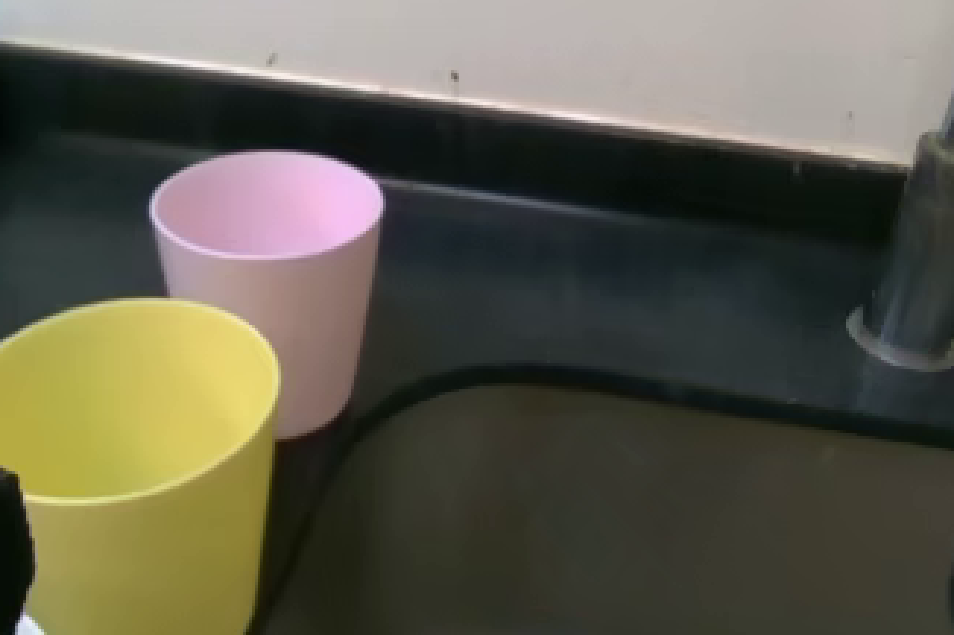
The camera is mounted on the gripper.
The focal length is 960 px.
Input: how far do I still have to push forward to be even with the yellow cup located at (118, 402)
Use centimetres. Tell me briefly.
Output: 13.3 centimetres more.
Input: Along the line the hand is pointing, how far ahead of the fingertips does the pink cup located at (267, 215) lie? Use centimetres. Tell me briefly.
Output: Roughly 23.4 centimetres.
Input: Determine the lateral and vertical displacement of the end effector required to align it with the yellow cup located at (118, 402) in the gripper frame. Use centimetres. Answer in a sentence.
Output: Move 10.9 centimetres left and 10.0 centimetres down.
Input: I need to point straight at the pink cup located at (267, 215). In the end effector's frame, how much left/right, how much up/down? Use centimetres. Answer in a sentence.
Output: It's 9.0 centimetres left and 9.6 centimetres down.
